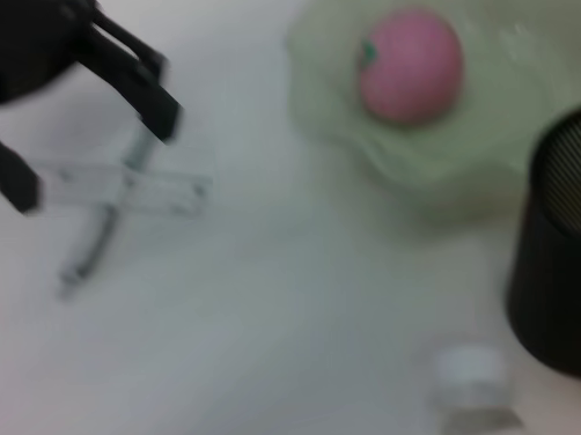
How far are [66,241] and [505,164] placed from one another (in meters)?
0.257

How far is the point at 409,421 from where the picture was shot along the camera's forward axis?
0.323 m

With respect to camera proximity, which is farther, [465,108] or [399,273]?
[465,108]

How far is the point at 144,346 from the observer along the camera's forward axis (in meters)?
0.370

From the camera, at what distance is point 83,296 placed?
397 millimetres

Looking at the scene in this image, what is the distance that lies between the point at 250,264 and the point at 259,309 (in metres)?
0.031

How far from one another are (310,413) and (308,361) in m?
0.027

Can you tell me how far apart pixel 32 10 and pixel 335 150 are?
7.70 inches

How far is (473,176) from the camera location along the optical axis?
0.339m

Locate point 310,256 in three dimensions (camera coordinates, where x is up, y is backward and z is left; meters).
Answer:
(-0.022, -0.389, -0.011)

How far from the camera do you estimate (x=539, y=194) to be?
0.879ft

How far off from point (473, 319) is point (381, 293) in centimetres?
4.9

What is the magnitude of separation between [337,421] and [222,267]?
11.2 centimetres

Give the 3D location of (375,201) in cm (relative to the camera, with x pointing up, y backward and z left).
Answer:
(0.9, -40.6, -4.9)

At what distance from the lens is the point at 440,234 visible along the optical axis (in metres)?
0.385

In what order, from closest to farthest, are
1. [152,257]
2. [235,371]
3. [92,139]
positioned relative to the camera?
[235,371]
[152,257]
[92,139]

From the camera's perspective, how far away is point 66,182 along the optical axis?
45.4 cm

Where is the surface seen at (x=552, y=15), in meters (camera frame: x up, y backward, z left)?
(0.126, -0.446, -0.164)

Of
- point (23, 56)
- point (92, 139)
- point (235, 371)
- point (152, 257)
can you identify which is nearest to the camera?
point (23, 56)

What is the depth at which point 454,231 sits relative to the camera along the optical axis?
384 mm

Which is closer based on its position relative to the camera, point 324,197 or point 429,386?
point 429,386

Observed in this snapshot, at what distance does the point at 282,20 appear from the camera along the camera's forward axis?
1.719 ft

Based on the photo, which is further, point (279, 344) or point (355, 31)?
point (355, 31)
